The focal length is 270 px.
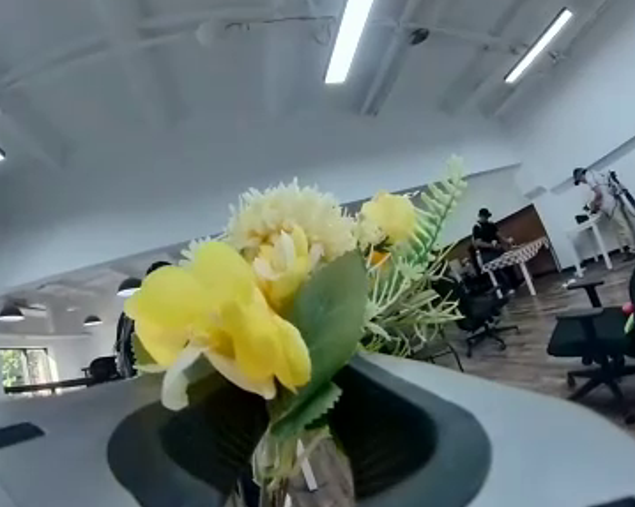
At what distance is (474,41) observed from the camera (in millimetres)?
2811

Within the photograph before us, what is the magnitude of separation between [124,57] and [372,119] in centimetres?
343.2

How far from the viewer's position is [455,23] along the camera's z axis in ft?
8.217

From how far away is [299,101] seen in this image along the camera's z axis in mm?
3347

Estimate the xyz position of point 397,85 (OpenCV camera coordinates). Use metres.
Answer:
(1.224, -2.459, 3.454)

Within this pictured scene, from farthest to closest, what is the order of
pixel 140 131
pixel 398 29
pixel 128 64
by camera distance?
pixel 140 131, pixel 398 29, pixel 128 64

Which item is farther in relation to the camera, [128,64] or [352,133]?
[352,133]

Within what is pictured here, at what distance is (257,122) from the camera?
10.982 feet

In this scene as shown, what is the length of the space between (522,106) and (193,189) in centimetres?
589.2

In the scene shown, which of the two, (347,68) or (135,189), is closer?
(347,68)

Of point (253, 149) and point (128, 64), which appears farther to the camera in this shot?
point (253, 149)

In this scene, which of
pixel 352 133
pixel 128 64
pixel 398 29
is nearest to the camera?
pixel 128 64

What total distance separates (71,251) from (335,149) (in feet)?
11.950

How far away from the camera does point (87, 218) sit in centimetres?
260.0

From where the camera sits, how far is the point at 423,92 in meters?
3.734

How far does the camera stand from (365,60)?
115.32 inches

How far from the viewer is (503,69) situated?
132.47 inches

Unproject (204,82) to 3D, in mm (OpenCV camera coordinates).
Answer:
(-1334, -2005, 2611)

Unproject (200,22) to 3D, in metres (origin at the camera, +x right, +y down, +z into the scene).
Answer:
(-1.149, -2.277, 1.933)

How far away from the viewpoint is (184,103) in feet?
9.195

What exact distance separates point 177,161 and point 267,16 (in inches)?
79.75

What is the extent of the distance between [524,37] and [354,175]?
3.524 metres

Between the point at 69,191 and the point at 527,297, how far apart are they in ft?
23.251
